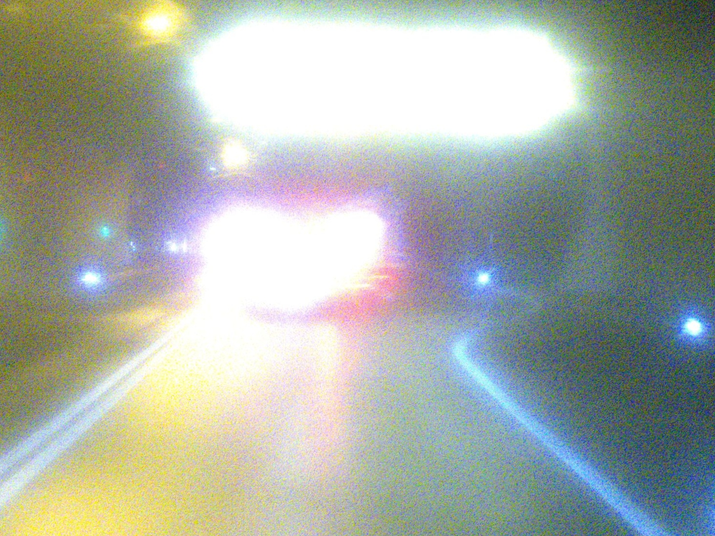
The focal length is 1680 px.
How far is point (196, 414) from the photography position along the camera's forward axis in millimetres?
37831

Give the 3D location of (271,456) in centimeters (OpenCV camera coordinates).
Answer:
(-194, 422, 3782)

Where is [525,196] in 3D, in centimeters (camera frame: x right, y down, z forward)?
(379, -161, 3797)

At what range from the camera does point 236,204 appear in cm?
3794

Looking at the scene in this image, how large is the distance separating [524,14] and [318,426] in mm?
10311

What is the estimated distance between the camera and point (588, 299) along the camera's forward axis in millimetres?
37971

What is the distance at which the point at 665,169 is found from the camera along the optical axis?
3764cm

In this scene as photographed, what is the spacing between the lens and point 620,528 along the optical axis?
29.7 feet

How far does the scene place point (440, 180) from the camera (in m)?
38.1

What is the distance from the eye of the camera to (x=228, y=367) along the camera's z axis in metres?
37.9

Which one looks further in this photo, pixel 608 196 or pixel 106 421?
pixel 608 196

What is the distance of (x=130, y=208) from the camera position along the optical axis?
37.7 m

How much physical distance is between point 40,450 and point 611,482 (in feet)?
12.6

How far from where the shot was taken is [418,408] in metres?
38.0

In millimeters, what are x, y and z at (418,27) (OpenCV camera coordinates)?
(1380, -5397, 37758)

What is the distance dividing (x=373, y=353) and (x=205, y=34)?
8.09 metres

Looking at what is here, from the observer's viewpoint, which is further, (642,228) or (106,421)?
(642,228)

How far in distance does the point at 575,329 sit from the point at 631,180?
11.7 ft

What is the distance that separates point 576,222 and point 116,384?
22.6 m

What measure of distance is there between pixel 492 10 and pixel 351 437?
10105mm

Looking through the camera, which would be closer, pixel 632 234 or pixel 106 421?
pixel 106 421
